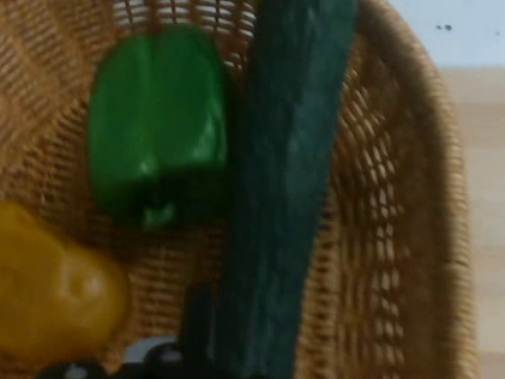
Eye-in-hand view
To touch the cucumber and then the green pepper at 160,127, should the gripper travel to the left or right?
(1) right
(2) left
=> (2)
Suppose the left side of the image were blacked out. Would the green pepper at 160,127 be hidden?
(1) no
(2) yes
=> (2)
